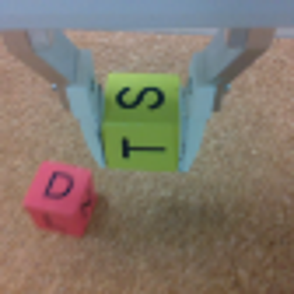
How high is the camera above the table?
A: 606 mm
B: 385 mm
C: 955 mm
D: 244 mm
D
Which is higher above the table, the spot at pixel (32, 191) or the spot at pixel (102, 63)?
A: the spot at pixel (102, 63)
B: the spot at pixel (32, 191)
B
